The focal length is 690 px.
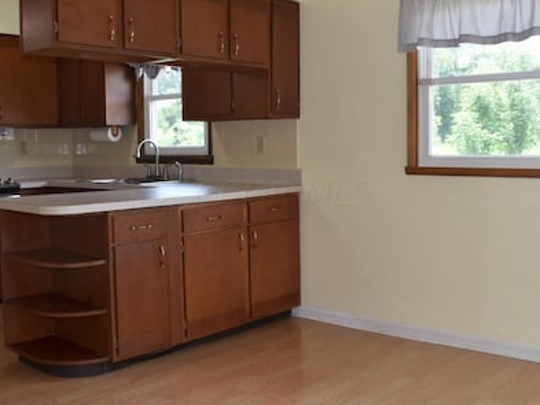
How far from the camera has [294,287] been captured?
461cm

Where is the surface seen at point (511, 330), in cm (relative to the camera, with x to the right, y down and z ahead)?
(130, 69, 373)

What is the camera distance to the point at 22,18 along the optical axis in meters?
3.54

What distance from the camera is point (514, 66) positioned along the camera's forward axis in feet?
11.9

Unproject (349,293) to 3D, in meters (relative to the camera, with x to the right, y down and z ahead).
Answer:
(0.51, 0.58, 4.41)

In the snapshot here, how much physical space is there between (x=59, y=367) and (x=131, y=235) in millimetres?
753

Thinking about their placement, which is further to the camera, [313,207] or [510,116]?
[313,207]

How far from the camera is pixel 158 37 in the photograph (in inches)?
147

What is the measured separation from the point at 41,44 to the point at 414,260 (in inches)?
93.0

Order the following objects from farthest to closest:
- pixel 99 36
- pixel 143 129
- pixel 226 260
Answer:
pixel 143 129 > pixel 226 260 > pixel 99 36

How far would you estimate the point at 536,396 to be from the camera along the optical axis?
124 inches

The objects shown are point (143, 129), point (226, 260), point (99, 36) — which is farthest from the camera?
point (143, 129)

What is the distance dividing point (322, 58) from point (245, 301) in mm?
1614

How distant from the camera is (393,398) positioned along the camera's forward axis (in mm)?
3167

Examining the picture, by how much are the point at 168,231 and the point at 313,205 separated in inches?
45.3

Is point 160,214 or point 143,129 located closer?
point 160,214

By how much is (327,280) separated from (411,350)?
0.83 meters

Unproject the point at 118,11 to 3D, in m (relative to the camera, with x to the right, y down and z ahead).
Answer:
(-0.77, -0.98, 3.55)

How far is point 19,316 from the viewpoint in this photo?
384 cm

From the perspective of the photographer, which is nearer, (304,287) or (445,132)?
(445,132)

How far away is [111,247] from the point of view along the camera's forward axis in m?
3.51

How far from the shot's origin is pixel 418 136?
4007 mm

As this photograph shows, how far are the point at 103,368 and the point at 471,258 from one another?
207 centimetres
